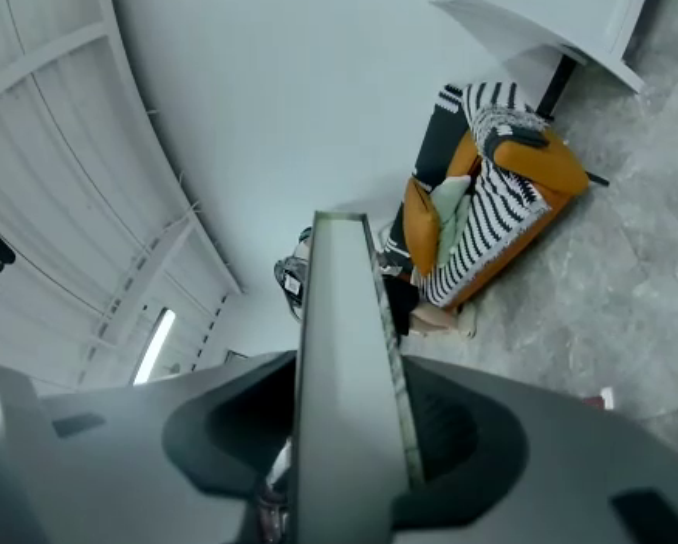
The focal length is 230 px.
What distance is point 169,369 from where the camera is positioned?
2.32 metres

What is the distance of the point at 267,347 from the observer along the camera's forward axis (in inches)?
144.50

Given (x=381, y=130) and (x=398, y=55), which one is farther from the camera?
(x=381, y=130)

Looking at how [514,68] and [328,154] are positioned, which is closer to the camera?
[514,68]

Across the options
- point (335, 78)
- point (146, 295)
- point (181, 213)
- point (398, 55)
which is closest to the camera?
point (398, 55)

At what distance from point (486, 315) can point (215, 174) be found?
2405 millimetres

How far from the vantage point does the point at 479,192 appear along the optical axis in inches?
37.61

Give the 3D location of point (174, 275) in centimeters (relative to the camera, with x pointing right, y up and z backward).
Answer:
(-195.3, -7.0, -248.7)

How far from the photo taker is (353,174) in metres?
1.55

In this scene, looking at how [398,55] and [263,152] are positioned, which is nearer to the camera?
[398,55]

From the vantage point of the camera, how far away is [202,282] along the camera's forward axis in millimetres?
3133

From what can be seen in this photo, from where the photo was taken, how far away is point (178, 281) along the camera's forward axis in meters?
2.61

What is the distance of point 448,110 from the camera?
95.7cm

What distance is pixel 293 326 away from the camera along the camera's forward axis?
381.9 centimetres

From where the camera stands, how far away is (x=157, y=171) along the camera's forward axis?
1728mm

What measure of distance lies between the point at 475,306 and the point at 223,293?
12.404 feet

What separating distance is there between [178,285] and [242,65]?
2.54 metres

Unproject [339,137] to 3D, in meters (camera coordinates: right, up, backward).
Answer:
(-0.001, 0.844, -1.330)

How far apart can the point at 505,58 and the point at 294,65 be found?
1099 millimetres

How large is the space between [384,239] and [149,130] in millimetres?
2191

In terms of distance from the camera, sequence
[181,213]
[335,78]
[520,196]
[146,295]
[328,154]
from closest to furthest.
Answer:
[520,196]
[335,78]
[328,154]
[146,295]
[181,213]

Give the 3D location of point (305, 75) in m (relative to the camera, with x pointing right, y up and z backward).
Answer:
(-0.196, 1.079, -1.035)

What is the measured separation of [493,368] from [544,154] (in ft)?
3.76
